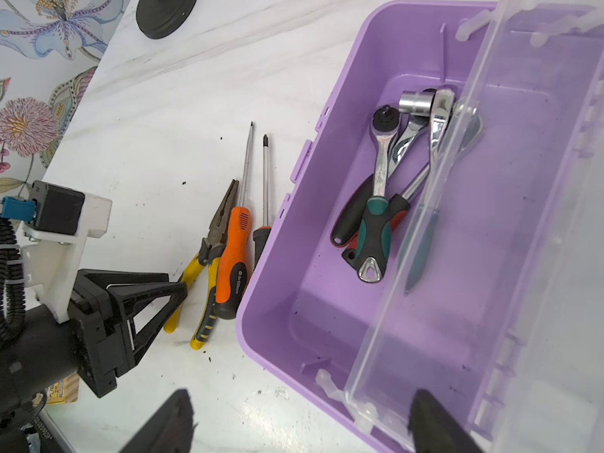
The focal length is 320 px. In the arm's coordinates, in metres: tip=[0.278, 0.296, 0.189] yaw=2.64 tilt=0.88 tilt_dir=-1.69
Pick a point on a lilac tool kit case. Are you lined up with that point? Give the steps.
Lilac tool kit case: at (313, 303)
Spot straight below the gripper: (359, 383)
Error right in the image ≈ -0.062 m
Error up in the image ≈ 0.050 m
Image right, in the arm's axes = (cos(yaw), sin(yaw)) = (cos(2.64), sin(2.64)) = (-0.877, 0.481)
Image up, in the arm's axes = (-sin(yaw), cos(yaw)) = (-0.481, -0.877)
Move = error right * image right + error up * image up = -0.062 * (-0.877, 0.481) + 0.050 * (-0.481, -0.877) = (0.030, -0.074) m
New position = tip + move = (0.278, 0.296) + (0.030, -0.074) = (0.308, 0.222) m
Length of the move = sqrt(0.030^2 + (-0.074)^2) = 0.080 m
Lined up (within 0.02 m)? 0.080 >= 0.02, so no
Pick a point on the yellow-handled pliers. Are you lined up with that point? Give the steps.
Yellow-handled pliers: at (227, 204)
Spot straight below the gripper: (359, 383)
Error right in the image ≈ -0.152 m
Error up in the image ≈ 0.150 m
Image right, in the arm's axes = (cos(yaw), sin(yaw)) = (cos(2.64), sin(2.64)) = (-0.877, 0.481)
Image up, in the arm's axes = (-sin(yaw), cos(yaw)) = (-0.481, -0.877)
Move = error right * image right + error up * image up = -0.152 * (-0.877, 0.481) + 0.150 * (-0.481, -0.877) = (0.061, -0.205) m
New position = tip + move = (0.278, 0.296) + (0.061, -0.205) = (0.339, 0.091) m
Length of the move = sqrt(0.061^2 + (-0.205)^2) = 0.214 m
Lined up (within 0.02 m)? 0.214 >= 0.02, so no
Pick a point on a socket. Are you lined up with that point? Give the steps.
Socket: at (414, 103)
Spot straight below the gripper: (359, 383)
Error right in the image ≈ 0.044 m
Error up in the image ≈ 0.186 m
Image right, in the arm's axes = (cos(yaw), sin(yaw)) = (cos(2.64), sin(2.64)) = (-0.877, 0.481)
Image up, in the arm's axes = (-sin(yaw), cos(yaw)) = (-0.481, -0.877)
Move = error right * image right + error up * image up = 0.044 * (-0.877, 0.481) + 0.186 * (-0.481, -0.877) = (-0.128, -0.142) m
New position = tip + move = (0.278, 0.296) + (-0.128, -0.142) = (0.150, 0.154) m
Length of the move = sqrt((-0.128)^2 + (-0.142)^2) = 0.191 m
Lined up (within 0.02 m)? 0.191 >= 0.02, so no
